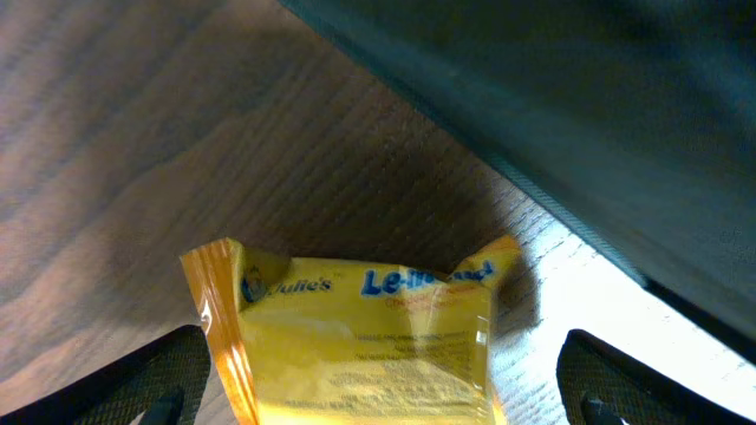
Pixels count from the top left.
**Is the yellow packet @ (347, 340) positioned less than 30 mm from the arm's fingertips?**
Yes.

